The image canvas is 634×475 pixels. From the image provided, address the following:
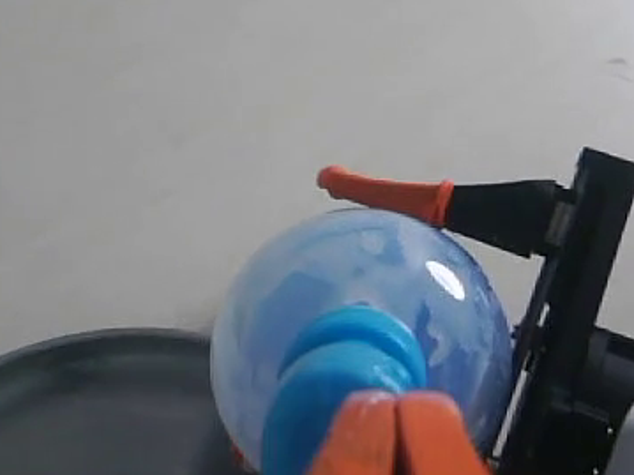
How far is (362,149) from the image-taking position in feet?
1.475

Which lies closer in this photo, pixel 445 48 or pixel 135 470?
pixel 135 470

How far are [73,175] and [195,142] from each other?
0.059 m

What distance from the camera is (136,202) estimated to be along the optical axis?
0.423 meters

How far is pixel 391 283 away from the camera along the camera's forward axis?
0.714 feet

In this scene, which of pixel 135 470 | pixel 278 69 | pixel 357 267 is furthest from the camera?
pixel 278 69

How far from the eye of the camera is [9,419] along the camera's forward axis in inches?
15.15

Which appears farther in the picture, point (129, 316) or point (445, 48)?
point (445, 48)

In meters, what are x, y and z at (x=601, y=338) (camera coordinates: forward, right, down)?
(0.248, 0.083, 0.029)

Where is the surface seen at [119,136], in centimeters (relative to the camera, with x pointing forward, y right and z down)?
(43.2, -9.5, -4.9)

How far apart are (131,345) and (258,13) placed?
0.611 feet

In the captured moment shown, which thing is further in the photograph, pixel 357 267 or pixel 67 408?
pixel 67 408

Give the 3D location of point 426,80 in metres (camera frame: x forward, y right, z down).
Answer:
(0.467, 0.059, -0.085)

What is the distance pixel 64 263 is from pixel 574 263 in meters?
0.246

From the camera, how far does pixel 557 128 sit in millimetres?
471

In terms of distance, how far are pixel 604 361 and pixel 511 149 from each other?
0.775 feet

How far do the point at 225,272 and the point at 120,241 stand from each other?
5.0cm

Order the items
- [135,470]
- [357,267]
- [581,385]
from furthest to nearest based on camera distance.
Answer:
[135,470], [581,385], [357,267]

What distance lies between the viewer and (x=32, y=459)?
0.382 meters

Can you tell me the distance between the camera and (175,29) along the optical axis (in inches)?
17.82

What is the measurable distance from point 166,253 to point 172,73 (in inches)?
3.70

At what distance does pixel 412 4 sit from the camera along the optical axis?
1.574 feet

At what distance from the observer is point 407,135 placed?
45.6 cm
